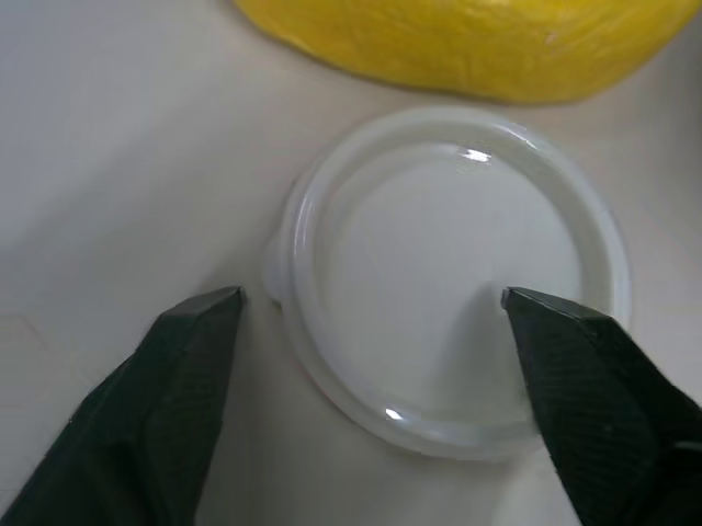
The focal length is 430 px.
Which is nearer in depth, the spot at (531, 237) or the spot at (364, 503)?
The spot at (364, 503)
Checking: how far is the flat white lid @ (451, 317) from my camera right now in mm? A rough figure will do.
About 105 millimetres
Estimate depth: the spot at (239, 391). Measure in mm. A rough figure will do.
About 94 millimetres
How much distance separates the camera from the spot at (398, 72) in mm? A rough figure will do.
About 114 millimetres
